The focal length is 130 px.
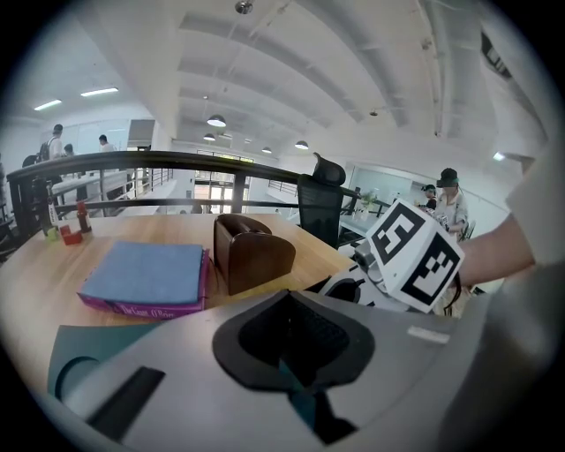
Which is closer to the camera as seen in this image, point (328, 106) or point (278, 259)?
point (278, 259)

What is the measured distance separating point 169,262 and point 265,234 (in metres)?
0.188

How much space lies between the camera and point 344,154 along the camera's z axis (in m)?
4.235

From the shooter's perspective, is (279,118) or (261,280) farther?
(279,118)

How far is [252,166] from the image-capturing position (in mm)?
700

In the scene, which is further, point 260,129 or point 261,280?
point 260,129

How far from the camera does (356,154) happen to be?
3934 millimetres

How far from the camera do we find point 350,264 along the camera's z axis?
41.9 centimetres

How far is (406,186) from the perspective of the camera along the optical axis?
3.651 metres

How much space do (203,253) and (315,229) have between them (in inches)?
25.94

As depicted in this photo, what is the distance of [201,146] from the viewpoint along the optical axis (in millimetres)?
5260

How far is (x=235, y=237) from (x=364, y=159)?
16.389ft

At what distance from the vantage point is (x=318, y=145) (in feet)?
16.271

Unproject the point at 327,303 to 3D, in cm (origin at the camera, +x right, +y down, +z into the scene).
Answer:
(2.8, 5.2, 7.7)

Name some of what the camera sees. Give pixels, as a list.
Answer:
- book (148, 276)

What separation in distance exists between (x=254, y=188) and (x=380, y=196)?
221.59 inches

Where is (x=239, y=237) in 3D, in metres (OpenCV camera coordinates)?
(-0.065, 0.019, 0.189)

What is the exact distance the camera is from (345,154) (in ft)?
13.818
